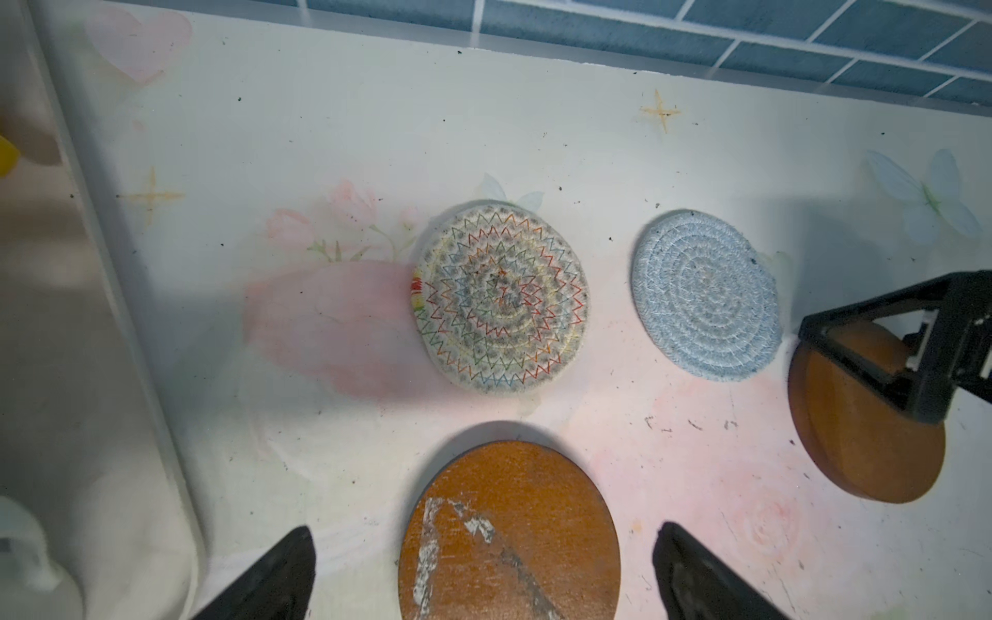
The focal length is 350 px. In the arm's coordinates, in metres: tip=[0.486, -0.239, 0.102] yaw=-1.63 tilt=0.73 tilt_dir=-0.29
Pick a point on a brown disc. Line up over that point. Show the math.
Brown disc: at (511, 547)
Spot straight below the gripper: (448, 489)
Error right in the image ~ 0.032 m
Error up in the image ~ -0.026 m
Image right, in the arm's axes = (cos(yaw), sin(yaw)) = (cos(-1.63), sin(-1.63)) = (-0.059, -0.998)
Image up, in the arm's axes = (-sin(yaw), cos(yaw)) = (0.998, -0.059)
Move = error right * image right + error up * image up = 0.032 * (-0.059, -0.998) + (-0.026) * (0.998, -0.059) = (-0.028, -0.030) m
New position = tip + move = (0.486, -0.239) + (-0.028, -0.030) = (0.458, -0.269) m
Distance to move = sqrt((-0.028)**2 + (-0.030)**2) = 0.041 m
Lined up before the move (within 0.02 m)? 0.041 >= 0.02, so no
